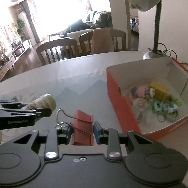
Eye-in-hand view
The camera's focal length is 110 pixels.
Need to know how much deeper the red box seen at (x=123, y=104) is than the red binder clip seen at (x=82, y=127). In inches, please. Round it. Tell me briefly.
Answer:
It's 3 in farther away.
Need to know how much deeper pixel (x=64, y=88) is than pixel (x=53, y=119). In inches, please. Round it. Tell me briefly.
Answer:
It's 4 in farther away.
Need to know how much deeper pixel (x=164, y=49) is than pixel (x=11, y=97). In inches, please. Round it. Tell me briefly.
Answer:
It's 7 in farther away.
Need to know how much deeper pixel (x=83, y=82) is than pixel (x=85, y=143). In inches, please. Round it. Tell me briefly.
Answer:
It's 11 in farther away.
